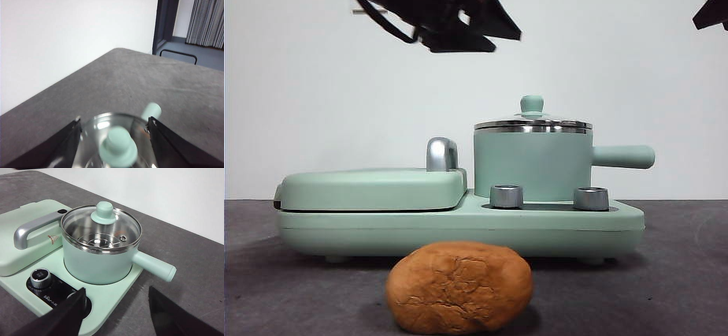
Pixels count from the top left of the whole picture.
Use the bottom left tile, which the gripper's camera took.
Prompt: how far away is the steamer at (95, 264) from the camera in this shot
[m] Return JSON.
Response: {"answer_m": 0.295}

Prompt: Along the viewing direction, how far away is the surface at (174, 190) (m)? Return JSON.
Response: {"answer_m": 0.624}

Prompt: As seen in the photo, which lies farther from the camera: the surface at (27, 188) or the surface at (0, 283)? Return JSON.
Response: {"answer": "surface at (27, 188)"}

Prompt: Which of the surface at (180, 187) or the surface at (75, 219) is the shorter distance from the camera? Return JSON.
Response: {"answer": "surface at (75, 219)"}

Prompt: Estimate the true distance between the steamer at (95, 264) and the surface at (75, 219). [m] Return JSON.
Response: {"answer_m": 0.117}

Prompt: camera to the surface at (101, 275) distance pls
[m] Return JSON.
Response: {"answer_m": 0.314}

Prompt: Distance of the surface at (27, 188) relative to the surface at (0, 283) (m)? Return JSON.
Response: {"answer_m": 0.559}

